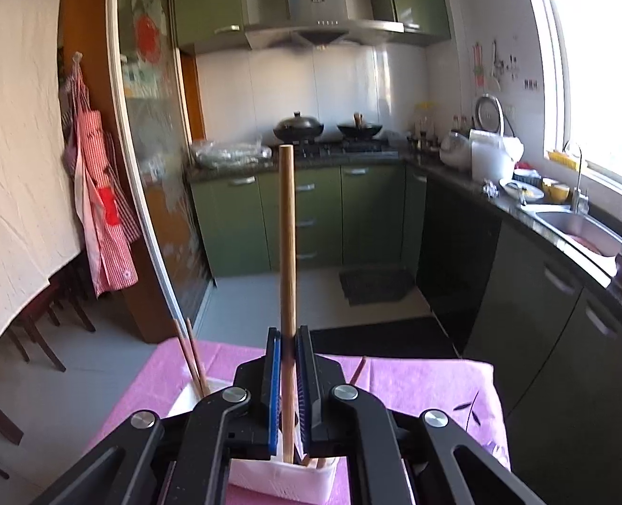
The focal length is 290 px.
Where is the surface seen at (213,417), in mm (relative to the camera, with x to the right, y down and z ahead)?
(-26, 45, 66)

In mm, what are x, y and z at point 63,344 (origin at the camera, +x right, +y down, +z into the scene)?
(-1653, 606, 1360)

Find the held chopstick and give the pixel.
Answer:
(286, 249)

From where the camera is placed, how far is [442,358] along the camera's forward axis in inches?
48.92

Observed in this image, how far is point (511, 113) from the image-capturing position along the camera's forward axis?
119.7 centimetres

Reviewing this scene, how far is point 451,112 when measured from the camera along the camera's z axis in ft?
5.499

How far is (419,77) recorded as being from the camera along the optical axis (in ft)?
6.138

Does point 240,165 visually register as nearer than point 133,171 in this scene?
No

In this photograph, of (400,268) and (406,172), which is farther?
(400,268)

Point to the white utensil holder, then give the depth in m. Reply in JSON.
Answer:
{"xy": [285, 481], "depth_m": 0.189}

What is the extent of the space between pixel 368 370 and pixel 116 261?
42.77 inches

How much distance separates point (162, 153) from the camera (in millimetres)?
1269

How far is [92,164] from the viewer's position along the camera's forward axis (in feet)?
2.869

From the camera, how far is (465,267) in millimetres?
1115

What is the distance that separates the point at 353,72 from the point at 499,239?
162.6 cm

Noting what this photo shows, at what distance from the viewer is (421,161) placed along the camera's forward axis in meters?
1.473

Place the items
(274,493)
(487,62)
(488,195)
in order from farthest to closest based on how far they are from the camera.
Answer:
(487,62) > (488,195) > (274,493)

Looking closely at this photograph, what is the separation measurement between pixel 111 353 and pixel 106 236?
828 millimetres

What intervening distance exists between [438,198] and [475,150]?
1.027 ft
